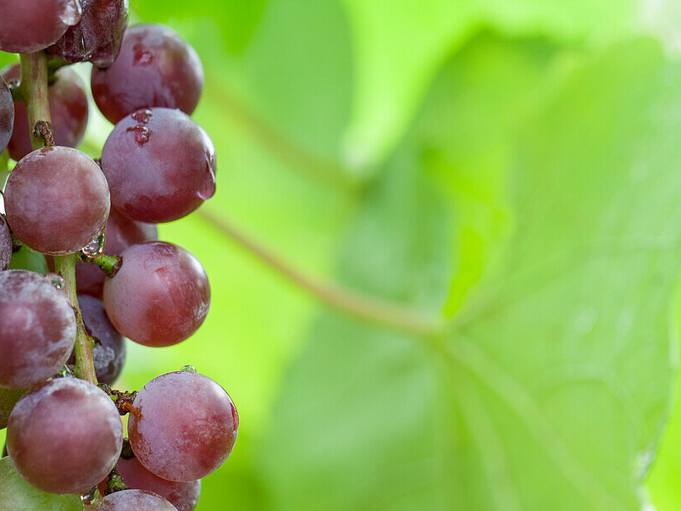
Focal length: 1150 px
the grape stem at (38, 141) distance to camera ... 0.163 meters
